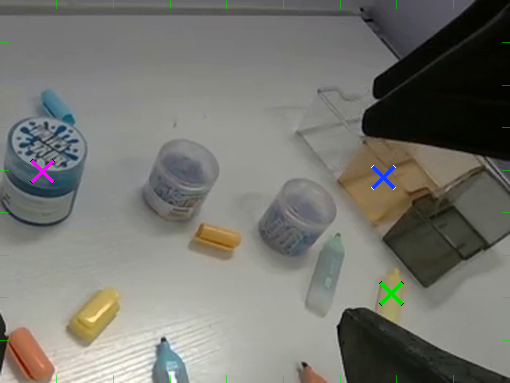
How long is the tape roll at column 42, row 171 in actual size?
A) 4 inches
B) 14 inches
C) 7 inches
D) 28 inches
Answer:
A)
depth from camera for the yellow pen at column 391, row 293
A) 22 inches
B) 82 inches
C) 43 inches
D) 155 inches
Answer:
A)
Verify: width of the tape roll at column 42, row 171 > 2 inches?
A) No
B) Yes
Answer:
B)
